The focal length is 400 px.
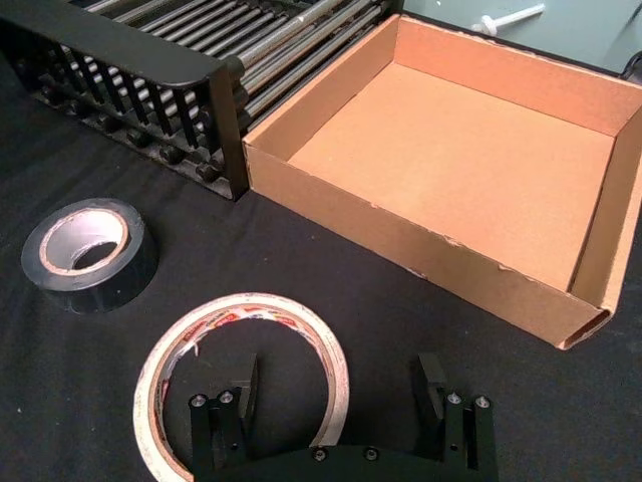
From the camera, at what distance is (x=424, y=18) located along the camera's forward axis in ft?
1.360

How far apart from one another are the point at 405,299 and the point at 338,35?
201 mm

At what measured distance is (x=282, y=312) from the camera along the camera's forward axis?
0.656ft

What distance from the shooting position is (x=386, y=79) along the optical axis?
336 millimetres

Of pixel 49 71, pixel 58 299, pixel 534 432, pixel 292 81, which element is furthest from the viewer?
pixel 49 71

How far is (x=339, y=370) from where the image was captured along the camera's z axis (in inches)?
7.03

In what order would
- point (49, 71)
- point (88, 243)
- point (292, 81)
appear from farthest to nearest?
point (49, 71) > point (292, 81) > point (88, 243)

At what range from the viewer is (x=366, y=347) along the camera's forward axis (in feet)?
0.632

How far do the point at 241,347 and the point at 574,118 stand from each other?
29.6cm

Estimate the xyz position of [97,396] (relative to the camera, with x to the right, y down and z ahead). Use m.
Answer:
(-0.102, 0.068, 0.178)

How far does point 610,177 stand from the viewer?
25.6 cm

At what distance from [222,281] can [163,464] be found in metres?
0.090

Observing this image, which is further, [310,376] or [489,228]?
[489,228]

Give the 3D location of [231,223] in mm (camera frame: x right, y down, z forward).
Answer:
(-56, -14, 240)

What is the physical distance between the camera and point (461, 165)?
0.894 feet

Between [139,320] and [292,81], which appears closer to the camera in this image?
[139,320]

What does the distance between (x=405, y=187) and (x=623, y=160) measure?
0.138 metres

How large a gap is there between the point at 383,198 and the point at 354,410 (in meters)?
0.132

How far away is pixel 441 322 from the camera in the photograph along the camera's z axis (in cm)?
20.1

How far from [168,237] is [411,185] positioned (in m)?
0.156

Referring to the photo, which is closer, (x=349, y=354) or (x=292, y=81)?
(x=349, y=354)

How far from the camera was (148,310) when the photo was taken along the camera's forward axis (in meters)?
0.204

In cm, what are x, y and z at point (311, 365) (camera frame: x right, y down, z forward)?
(-0.6, 5.6, 18.8)
